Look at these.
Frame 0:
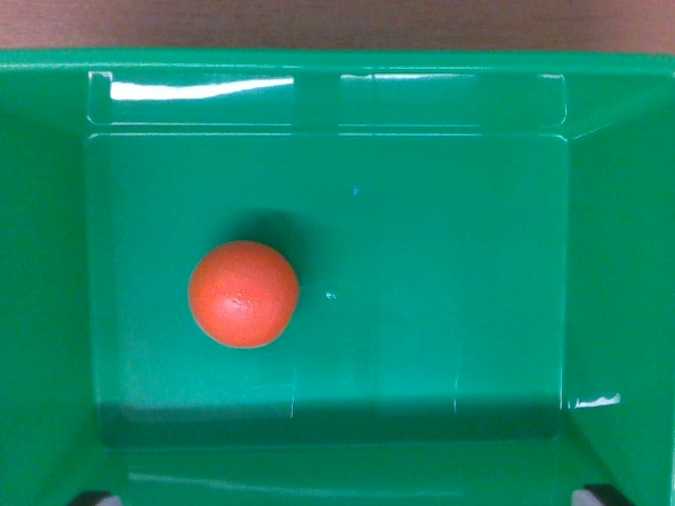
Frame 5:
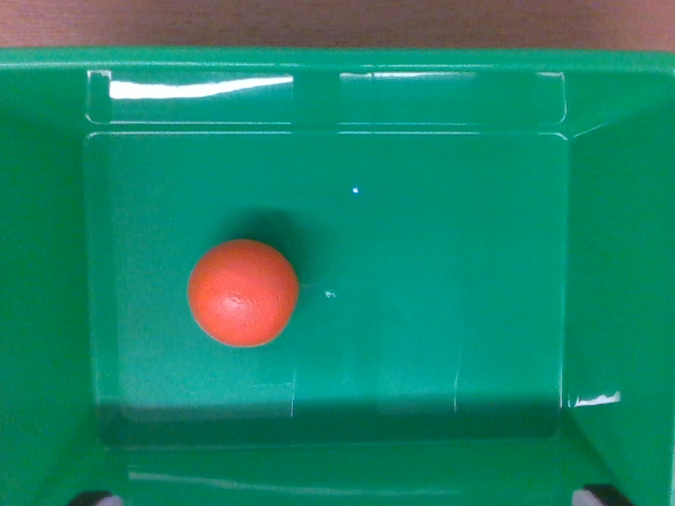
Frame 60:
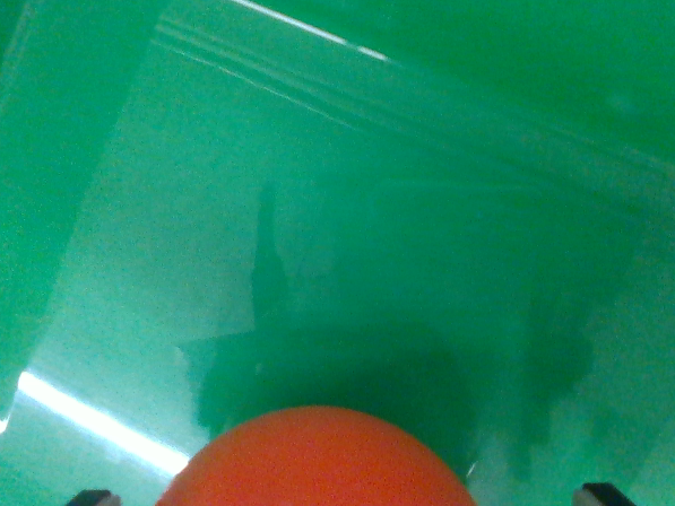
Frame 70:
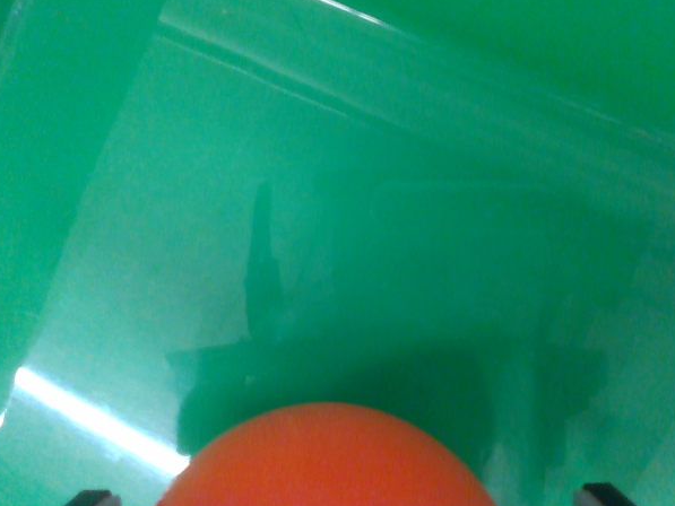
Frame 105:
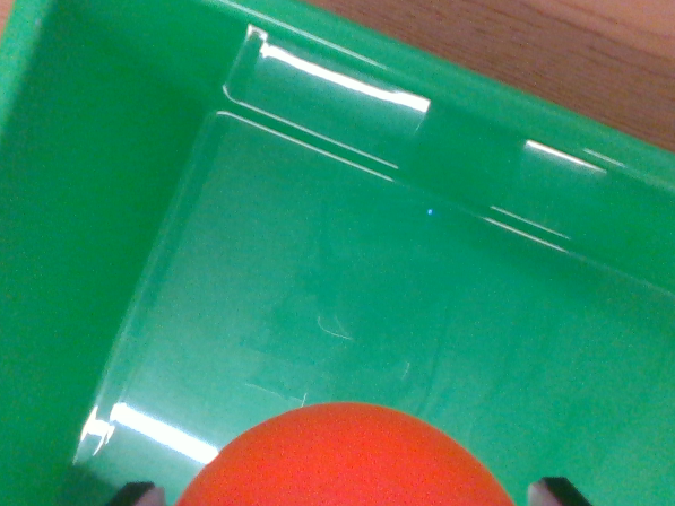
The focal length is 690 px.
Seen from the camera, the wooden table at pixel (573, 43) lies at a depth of 33.0 centimeters.
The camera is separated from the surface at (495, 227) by 33.4 centimeters.
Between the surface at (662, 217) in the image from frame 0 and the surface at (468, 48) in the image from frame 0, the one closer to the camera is the surface at (662, 217) in the image from frame 0.
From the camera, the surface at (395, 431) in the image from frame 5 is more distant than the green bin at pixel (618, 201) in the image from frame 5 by 7.7 centimeters.
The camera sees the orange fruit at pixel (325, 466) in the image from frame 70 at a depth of 11.4 centimeters.
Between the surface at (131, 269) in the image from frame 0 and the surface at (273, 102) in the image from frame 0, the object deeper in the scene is the surface at (131, 269) in the image from frame 0.
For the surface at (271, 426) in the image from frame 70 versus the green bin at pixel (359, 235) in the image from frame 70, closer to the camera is the surface at (271, 426) in the image from frame 70.
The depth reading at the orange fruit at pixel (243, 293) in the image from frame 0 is 43.9 centimeters.
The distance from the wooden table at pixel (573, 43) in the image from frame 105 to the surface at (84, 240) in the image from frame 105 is 24.1 centimeters.
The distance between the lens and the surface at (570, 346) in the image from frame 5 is 50.5 centimeters.
